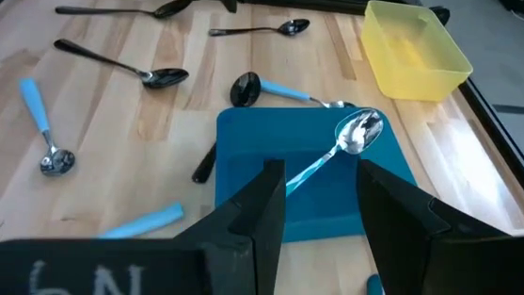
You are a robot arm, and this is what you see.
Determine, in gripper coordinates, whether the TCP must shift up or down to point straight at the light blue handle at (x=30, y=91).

Go down.

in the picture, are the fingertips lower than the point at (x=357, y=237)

No.

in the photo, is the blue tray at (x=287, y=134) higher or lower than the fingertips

In the photo, the blue tray at (x=287, y=134) appears higher than the fingertips.

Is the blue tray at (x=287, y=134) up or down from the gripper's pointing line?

Move down.

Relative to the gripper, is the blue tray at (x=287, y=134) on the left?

Yes

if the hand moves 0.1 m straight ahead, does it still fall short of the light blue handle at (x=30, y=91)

Yes

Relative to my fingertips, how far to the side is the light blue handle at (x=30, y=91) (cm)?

It's 32.2 cm left.

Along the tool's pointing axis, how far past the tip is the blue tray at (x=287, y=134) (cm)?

22.7 cm ahead.

